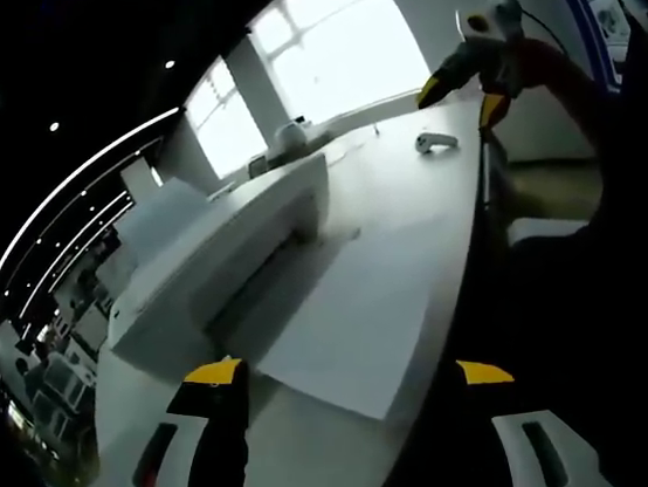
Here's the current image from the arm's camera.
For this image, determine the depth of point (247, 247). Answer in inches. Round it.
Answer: approx. 14 in
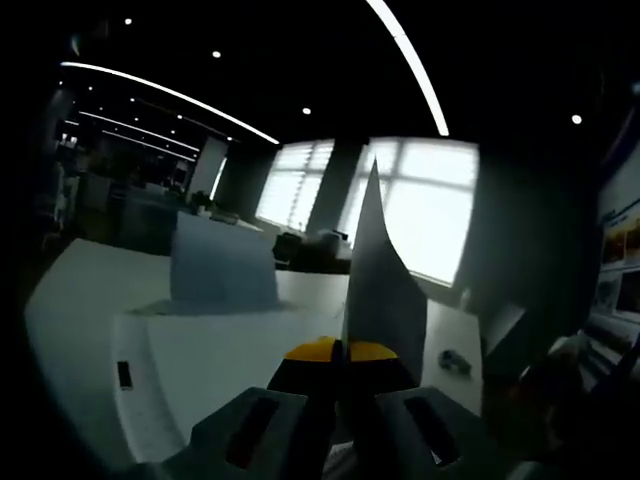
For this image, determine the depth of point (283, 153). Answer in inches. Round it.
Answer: approx. 169 in
